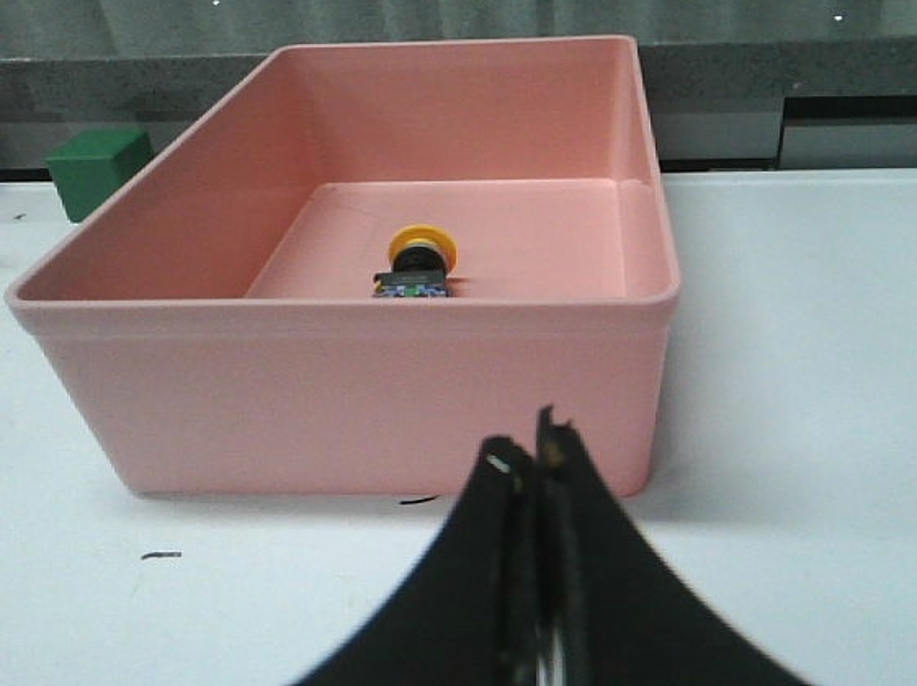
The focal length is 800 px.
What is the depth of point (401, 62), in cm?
54.2
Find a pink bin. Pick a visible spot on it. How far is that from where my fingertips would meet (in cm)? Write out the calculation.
Where the fingertips would meet: at (538, 495), depth ≈ 11.7 cm
Pink bin: at (378, 391), depth ≈ 29.6 cm
Forward = object depth - fingertip depth = 29.6 - 11.7 = 17.9 cm
Right of the fingertips ≈ -5.4 cm
Down from the fingertips ≈ 1.1 cm
Total distance = sqrt(forward^2 + right^2 + down^2) = sqrt(17.9^2 + (-5.4)^2 + 1.1^2) = 18.7 cm
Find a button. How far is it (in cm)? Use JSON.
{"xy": [420, 262], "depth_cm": 42.9}
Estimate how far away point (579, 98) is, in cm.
54.6
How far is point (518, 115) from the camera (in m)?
0.55
